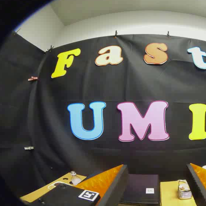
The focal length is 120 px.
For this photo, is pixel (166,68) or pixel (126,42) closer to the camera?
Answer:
pixel (166,68)
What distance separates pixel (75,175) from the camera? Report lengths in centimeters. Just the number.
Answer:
55.7
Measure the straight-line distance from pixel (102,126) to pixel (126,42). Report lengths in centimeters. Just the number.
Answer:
81.7
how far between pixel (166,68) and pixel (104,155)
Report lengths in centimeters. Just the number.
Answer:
86.2
